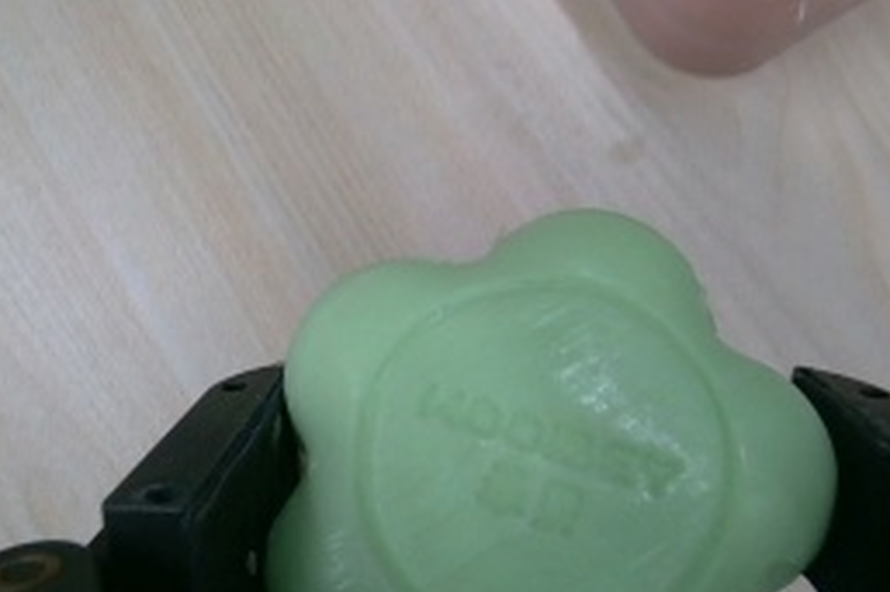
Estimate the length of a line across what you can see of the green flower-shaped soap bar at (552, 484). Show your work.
Actual size ≈ 5.5 cm
Edge pixels: (290, 393), (800, 570)
Size in pixels = √((800 - 290)² + (570 - 393)²) = 540 px
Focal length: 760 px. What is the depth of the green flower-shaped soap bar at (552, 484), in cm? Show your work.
Depth = focal length × actual size / size in pixels = 760 × 5.5 / 540 = 7.7 cm
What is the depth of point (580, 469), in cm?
7.1
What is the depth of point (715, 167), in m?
0.168
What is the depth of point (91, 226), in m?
0.160
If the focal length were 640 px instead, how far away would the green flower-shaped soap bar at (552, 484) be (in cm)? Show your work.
Depth = focal length × actual size / size in pixels = 640 × 5.5 / 540 = 6.5 cm
